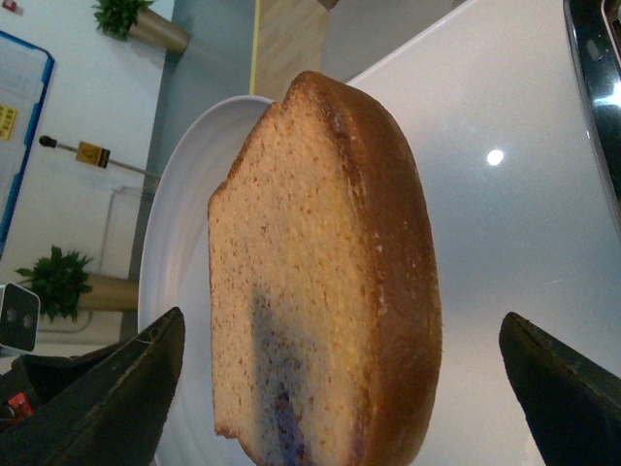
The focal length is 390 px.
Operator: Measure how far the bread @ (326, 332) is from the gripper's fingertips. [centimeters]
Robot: 1.0 centimeters
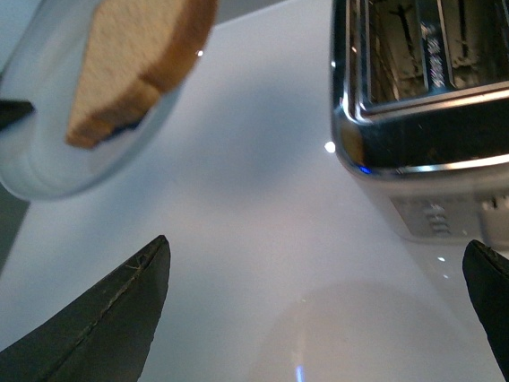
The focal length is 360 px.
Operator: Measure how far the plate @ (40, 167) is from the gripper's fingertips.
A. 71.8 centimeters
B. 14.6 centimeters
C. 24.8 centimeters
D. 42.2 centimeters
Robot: C
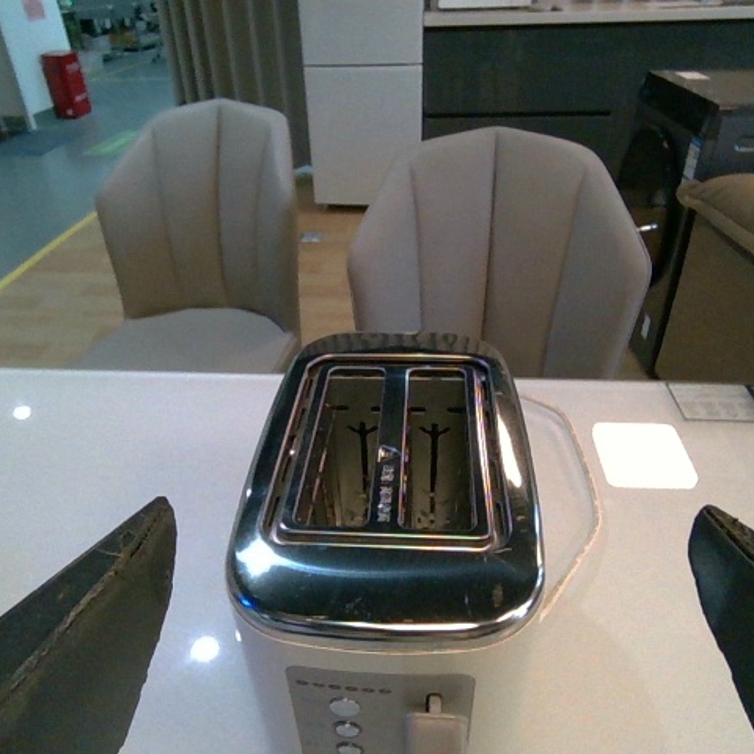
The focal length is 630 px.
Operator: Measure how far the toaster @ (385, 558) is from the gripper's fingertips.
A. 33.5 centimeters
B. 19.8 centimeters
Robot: B
